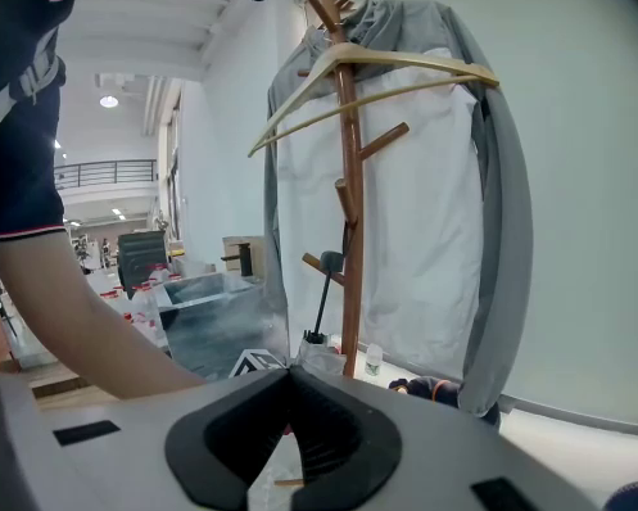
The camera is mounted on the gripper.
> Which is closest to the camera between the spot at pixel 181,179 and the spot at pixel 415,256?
the spot at pixel 415,256
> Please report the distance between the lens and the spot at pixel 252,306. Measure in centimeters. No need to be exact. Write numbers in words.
seventy-one centimetres
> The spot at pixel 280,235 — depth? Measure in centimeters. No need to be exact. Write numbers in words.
forty-four centimetres
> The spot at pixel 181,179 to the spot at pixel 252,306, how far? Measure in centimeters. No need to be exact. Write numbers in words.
two hundred forty-eight centimetres
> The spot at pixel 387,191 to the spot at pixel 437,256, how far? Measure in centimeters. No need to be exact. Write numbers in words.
thirteen centimetres
